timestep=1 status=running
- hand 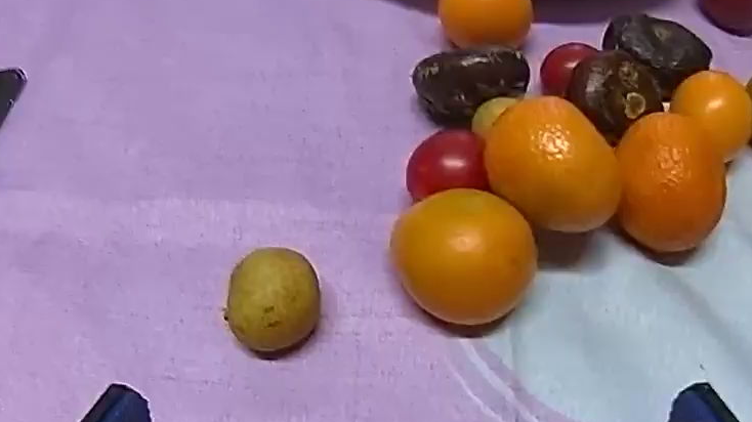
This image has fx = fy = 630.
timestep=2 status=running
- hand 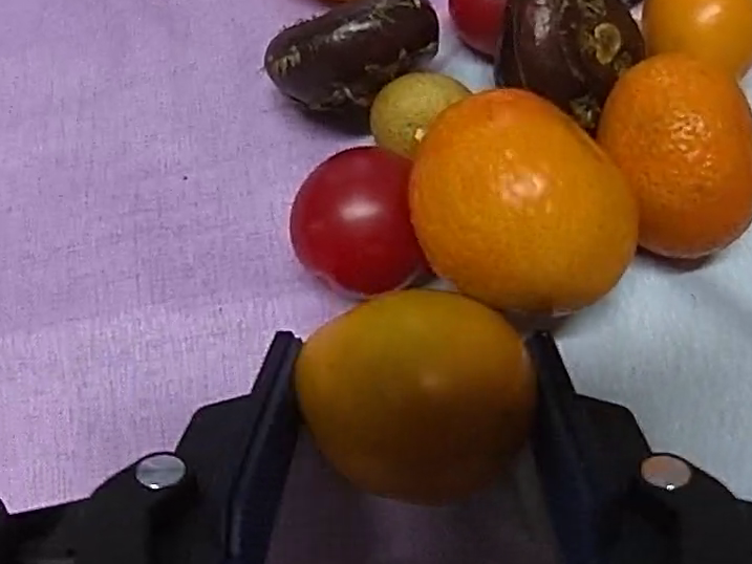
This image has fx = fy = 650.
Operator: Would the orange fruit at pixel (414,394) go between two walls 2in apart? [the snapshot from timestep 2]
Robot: yes
